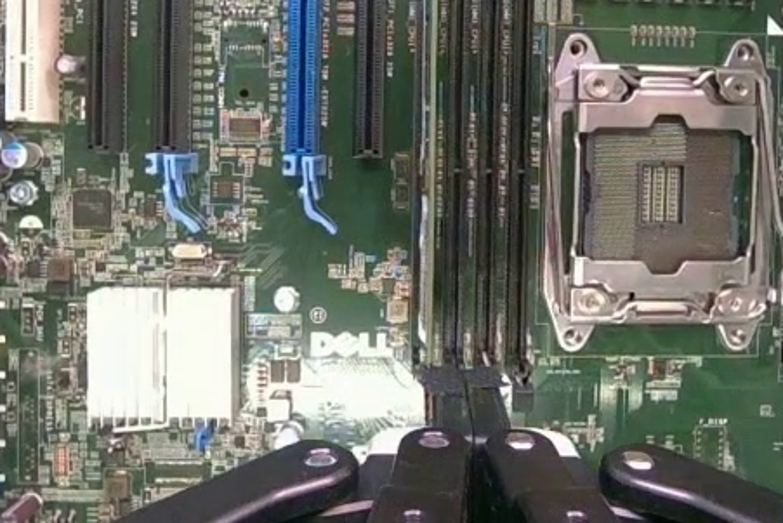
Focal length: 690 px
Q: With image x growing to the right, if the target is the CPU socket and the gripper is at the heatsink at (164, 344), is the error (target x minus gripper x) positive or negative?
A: positive
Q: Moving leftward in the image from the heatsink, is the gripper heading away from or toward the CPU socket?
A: away from
